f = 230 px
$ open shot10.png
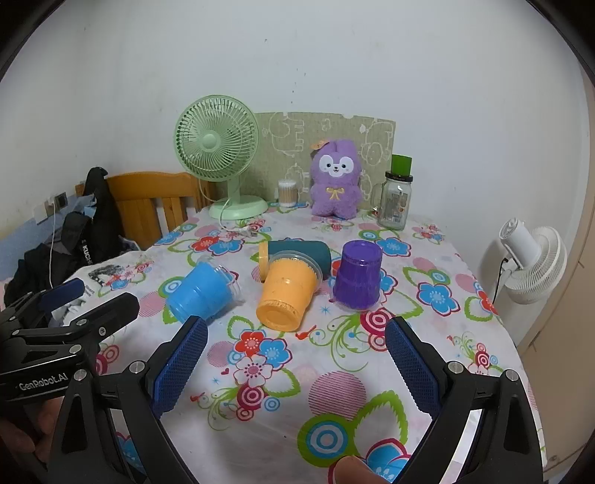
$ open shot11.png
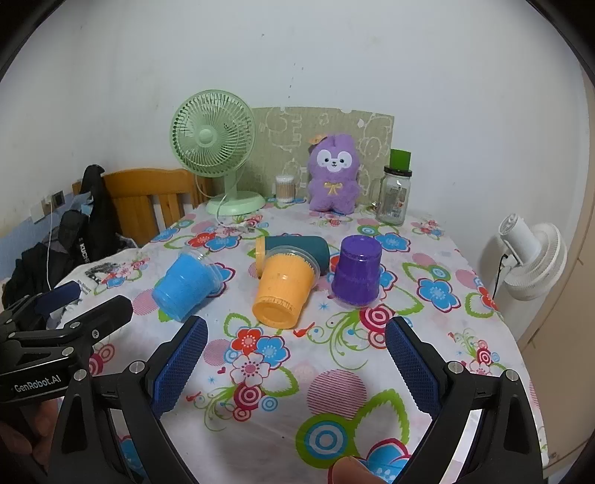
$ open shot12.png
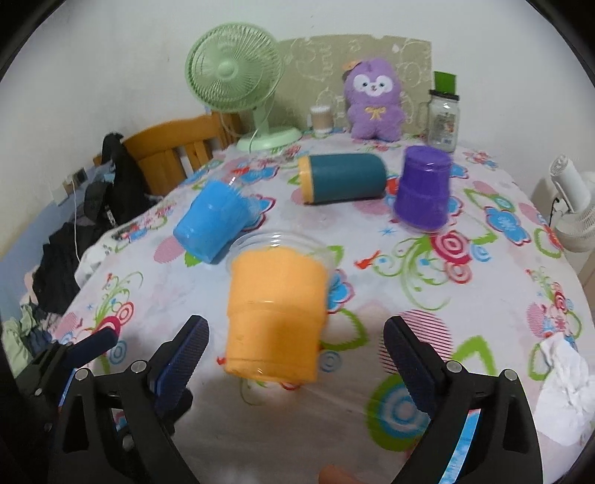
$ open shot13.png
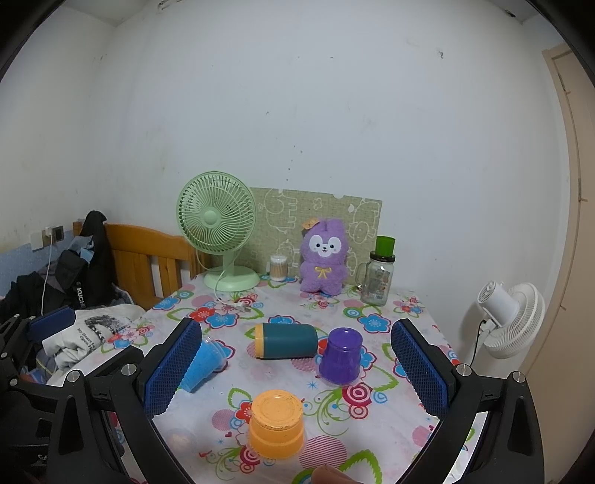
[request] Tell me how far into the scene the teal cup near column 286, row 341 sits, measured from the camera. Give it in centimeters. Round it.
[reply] About 37 centimeters
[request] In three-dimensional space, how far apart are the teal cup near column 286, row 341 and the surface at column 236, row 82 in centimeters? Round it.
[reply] About 81 centimeters
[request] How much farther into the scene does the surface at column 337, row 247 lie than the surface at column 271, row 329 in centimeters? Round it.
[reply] About 27 centimeters
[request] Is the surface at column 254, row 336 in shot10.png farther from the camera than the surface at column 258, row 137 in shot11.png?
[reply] No
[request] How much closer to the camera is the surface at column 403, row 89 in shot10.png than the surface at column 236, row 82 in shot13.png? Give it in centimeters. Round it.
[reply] 14 centimeters
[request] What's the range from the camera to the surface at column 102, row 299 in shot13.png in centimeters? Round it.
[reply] About 72 centimeters
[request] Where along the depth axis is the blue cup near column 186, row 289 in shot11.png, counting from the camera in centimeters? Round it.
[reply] About 26 centimeters
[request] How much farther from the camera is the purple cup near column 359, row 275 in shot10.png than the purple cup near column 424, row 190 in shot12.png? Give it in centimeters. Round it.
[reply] 8 centimeters
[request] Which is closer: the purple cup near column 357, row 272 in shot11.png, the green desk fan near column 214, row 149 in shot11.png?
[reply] The purple cup
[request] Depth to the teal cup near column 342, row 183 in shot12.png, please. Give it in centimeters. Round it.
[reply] About 26 centimeters
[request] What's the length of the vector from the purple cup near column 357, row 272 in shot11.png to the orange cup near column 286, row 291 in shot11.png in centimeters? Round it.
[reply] About 9 centimeters
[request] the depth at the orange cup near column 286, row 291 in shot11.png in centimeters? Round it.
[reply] About 25 centimeters
